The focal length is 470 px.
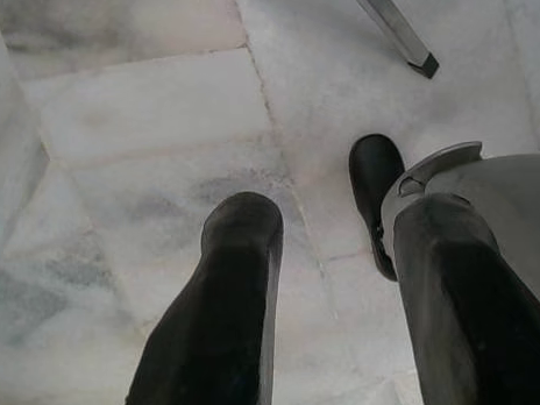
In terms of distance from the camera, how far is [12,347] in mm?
643

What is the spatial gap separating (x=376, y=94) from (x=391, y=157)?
77 mm

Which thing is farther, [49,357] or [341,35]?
[49,357]

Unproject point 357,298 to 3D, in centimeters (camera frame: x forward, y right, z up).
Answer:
(58.5, 11.2, -12.2)

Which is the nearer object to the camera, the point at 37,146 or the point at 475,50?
the point at 475,50

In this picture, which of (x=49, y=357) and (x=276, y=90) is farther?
(x=49, y=357)

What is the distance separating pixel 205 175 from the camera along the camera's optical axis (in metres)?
0.583

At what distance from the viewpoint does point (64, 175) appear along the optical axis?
60.2cm

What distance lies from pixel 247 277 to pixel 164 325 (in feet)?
0.045

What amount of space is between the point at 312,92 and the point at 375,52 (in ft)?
0.282

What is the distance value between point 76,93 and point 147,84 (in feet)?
0.293

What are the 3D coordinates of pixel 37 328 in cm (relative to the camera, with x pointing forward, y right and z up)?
(63.6, -30.5, -16.7)

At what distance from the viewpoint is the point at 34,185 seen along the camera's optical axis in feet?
1.995

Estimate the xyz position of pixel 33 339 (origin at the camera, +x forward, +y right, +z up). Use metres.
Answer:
(0.639, -0.312, -0.182)

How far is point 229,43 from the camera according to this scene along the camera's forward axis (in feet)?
1.815

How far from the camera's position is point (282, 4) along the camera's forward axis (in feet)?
1.766

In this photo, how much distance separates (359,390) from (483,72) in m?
0.426

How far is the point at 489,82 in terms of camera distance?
0.529 metres

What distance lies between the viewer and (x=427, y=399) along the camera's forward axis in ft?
0.269

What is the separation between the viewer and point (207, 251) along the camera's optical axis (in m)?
0.082

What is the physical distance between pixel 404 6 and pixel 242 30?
0.624 ft
